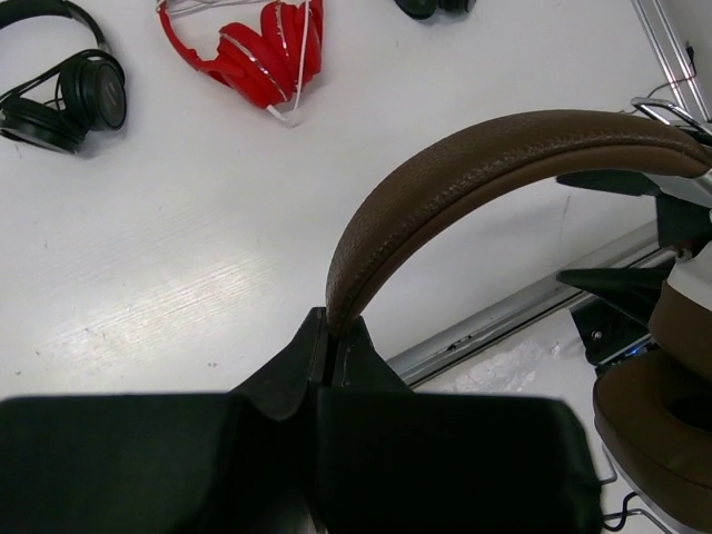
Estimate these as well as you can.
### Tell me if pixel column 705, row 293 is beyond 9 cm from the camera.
Yep.

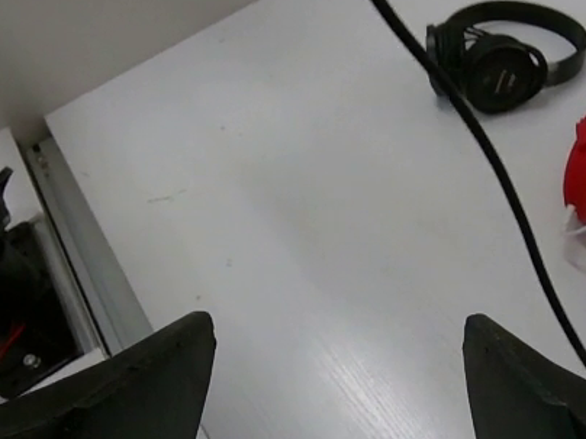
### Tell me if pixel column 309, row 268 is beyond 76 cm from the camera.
Nope.

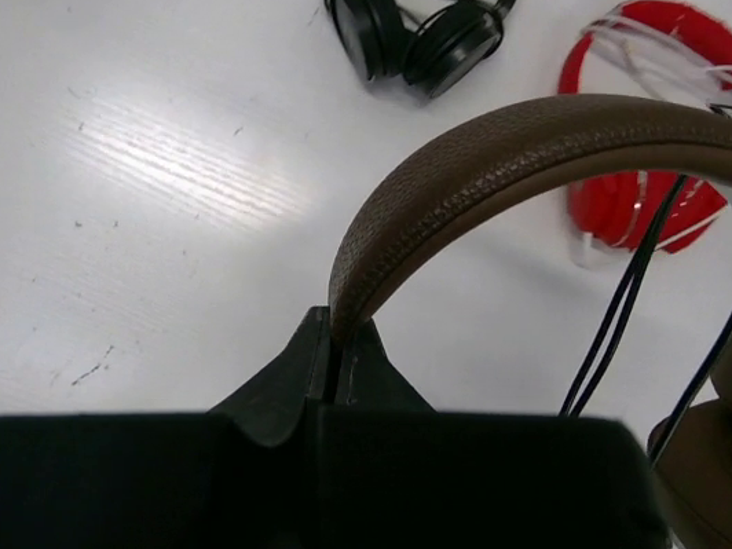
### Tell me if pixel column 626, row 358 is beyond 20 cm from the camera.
Yep.

